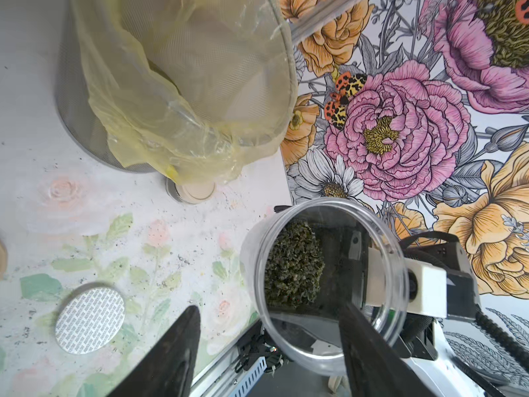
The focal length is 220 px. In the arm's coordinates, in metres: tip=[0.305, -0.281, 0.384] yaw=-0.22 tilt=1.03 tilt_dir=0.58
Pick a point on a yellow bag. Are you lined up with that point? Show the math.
Yellow bag: pixel (188, 66)
Going straight down, the gripper lands at: (86, 261)
Offset right in the picture ≈ 0.097 m
Offset up in the picture ≈ 0.326 m
Picture right, in the arm's axes = (cos(yaw), sin(yaw)) = (cos(-0.22), sin(-0.22)) = (0.976, -0.218)
Picture up, in the arm's axes = (-sin(yaw), cos(yaw)) = (0.218, 0.976)
Move = offset right × picture right + offset up × picture up = 0.097 × (0.976, -0.218) + 0.326 × (0.218, 0.976) = (0.166, 0.297) m
Target = tip + move = (0.305, -0.281) + (0.166, 0.297) = (0.471, 0.016) m
Distance to move = √(0.166² + 0.297²) = 0.340 m
Lined up (within 0.02 m)? 0.340 ≥ 0.02, so no
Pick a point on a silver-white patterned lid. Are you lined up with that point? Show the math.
Silver-white patterned lid: pixel (92, 317)
Going straight down, the gripper lands at: (86, 261)
Offset right in the picture ≈ 0.014 m
Offset up in the picture ≈ -0.075 m
Picture right, in the arm's axes = (cos(yaw), sin(yaw)) = (cos(-0.22), sin(-0.22)) = (0.976, -0.218)
Picture up, in the arm's axes = (-sin(yaw), cos(yaw)) = (0.218, 0.976)
Move = offset right × picture right + offset up × picture up = 0.014 × (0.976, -0.218) + (-0.075) × (0.218, 0.976) = (-0.003, -0.076) m
Target = tip + move = (0.305, -0.281) + (-0.003, -0.076) = (0.302, -0.357) m
Distance to move = √((-0.003)² + (-0.076)²) = 0.076 m
Lined up (within 0.02 m)? 0.076 ≥ 0.02, so no
